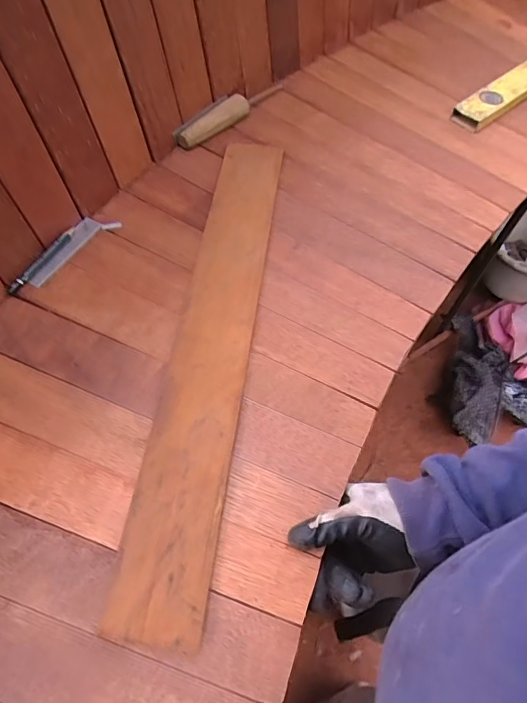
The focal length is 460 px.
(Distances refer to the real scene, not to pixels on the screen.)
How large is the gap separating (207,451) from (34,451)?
163mm

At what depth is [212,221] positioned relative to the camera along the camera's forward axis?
576 millimetres

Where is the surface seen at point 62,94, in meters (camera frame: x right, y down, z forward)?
(-0.214, -0.273, 0.483)

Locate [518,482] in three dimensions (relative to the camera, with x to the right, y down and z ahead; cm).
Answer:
(20.4, 10.5, 36.5)

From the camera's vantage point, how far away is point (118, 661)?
0.346 meters

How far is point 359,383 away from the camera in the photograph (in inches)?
18.40

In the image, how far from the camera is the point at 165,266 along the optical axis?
1.766ft

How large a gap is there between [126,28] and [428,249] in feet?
1.417

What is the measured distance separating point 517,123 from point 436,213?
0.246 meters

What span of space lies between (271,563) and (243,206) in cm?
41.7

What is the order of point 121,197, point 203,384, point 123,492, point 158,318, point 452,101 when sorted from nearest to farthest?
point 123,492, point 203,384, point 158,318, point 121,197, point 452,101

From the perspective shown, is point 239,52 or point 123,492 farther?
point 239,52

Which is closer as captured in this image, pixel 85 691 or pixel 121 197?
pixel 85 691

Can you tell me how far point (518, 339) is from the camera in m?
1.374

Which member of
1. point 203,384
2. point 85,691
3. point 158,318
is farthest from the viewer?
point 158,318

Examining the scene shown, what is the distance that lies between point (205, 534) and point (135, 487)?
78mm

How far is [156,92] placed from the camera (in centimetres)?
57.7

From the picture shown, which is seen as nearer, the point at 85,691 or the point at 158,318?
the point at 85,691

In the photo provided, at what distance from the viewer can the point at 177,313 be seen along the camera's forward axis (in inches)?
19.89

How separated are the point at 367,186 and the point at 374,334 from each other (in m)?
0.234

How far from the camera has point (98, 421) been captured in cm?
44.2

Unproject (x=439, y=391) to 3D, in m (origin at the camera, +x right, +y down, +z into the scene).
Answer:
(0.530, 0.120, 1.375)

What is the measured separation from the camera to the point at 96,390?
0.458m
